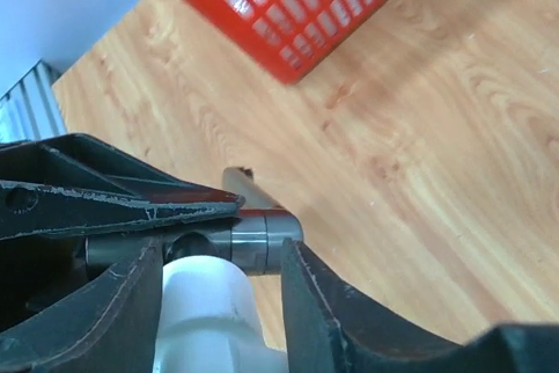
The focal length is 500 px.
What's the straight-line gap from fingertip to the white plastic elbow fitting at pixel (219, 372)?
Approximately 3.9 cm.
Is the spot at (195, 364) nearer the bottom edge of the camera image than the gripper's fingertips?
Yes.
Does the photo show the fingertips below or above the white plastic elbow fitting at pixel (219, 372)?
Above.
